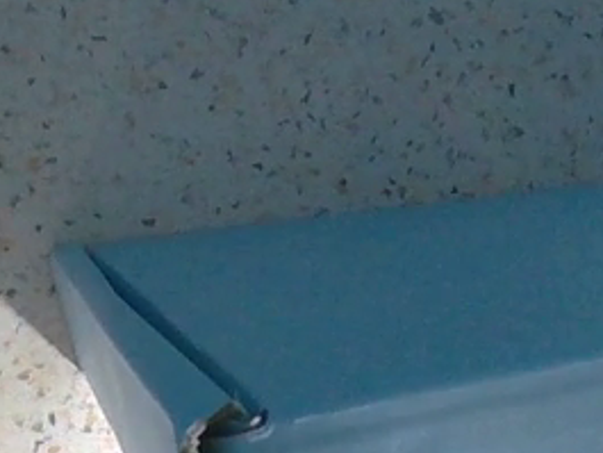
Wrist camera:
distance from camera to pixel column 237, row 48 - 224 millimeters
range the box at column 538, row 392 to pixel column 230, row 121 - 140 millimeters
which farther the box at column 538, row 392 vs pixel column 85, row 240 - Pixel column 85, row 240
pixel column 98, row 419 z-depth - 211 millimeters
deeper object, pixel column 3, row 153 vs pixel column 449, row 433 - Pixel column 3, row 153
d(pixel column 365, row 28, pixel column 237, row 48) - 35 millimeters
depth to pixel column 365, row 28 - 235 millimeters
